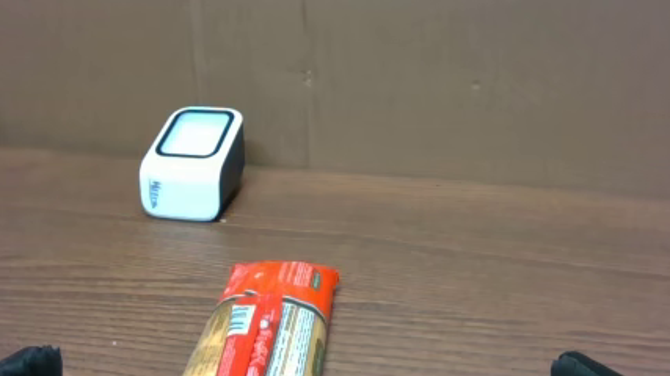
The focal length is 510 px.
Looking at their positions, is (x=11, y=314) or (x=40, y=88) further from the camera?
(x=40, y=88)

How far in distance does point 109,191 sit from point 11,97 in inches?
10.92

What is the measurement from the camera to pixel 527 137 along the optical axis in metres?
0.582

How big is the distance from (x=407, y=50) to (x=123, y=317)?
398 mm

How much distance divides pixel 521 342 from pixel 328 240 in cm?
19.6

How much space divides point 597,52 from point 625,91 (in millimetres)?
51

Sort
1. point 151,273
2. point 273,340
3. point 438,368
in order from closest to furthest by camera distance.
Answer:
point 273,340 < point 438,368 < point 151,273

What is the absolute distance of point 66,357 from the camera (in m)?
0.348

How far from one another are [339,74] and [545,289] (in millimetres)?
324

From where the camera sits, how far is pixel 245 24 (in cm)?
60.0

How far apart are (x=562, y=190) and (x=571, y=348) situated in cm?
27.5

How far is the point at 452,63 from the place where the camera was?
0.567 meters

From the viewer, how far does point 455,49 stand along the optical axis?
1.837 ft

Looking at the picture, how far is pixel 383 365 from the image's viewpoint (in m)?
0.347

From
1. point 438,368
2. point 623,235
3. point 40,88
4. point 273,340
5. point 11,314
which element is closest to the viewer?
point 273,340

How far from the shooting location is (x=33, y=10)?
25.72 inches

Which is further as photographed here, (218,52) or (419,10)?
(218,52)

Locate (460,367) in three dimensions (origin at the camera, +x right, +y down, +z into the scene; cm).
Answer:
(8.4, 12.1, 34.7)

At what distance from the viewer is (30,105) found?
71.8 centimetres

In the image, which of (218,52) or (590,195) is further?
(218,52)

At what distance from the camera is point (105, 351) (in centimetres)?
35.5

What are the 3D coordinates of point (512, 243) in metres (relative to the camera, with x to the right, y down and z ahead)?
(0.167, 0.053, 0.492)

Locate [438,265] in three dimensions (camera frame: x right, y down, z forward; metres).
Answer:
(0.091, 0.069, 0.459)
